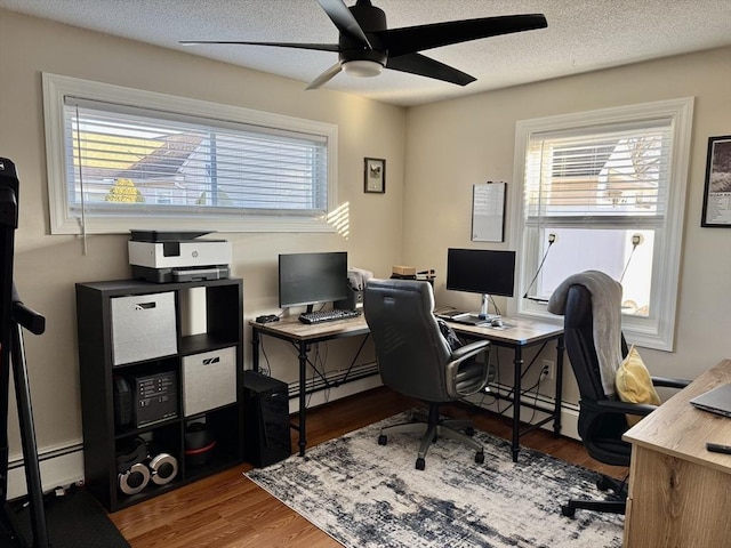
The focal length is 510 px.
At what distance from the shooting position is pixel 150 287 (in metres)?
2.54

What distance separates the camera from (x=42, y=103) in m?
2.48

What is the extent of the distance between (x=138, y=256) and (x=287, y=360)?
133 centimetres

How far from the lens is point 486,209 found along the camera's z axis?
374 centimetres

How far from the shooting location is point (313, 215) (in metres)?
3.71

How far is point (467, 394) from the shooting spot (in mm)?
2982

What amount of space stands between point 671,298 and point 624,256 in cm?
37

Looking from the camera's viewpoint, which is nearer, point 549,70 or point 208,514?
point 208,514

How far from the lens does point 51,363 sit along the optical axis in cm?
261

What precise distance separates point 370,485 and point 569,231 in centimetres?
203

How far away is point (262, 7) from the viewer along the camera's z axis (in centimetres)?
225

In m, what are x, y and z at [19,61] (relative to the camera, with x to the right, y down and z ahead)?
(-1.63, -1.01, 2.41)

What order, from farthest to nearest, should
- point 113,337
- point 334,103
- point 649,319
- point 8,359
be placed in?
point 334,103 → point 649,319 → point 113,337 → point 8,359

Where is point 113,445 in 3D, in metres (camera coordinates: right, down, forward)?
(-1.22, 0.83, 2.47)

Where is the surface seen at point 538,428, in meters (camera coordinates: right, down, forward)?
(1.18, 1.06, 3.49)

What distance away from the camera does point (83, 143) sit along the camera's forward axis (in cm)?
267

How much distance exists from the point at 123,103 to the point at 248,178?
0.87m

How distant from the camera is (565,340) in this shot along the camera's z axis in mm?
2305

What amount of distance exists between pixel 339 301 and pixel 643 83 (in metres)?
2.34

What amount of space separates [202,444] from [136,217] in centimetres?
132

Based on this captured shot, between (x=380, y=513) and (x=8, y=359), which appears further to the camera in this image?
(x=380, y=513)

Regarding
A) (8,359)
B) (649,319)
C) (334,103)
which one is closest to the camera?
(8,359)

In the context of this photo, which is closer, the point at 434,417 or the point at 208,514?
the point at 208,514
